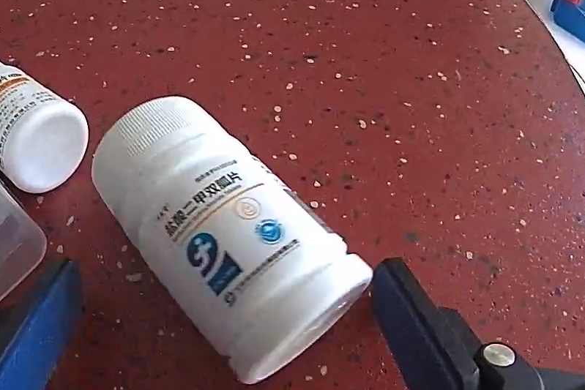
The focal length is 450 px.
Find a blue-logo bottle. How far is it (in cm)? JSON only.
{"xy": [228, 234], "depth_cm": 9.5}
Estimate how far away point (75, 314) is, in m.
0.105
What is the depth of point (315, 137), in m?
0.157
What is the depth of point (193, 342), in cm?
11.7
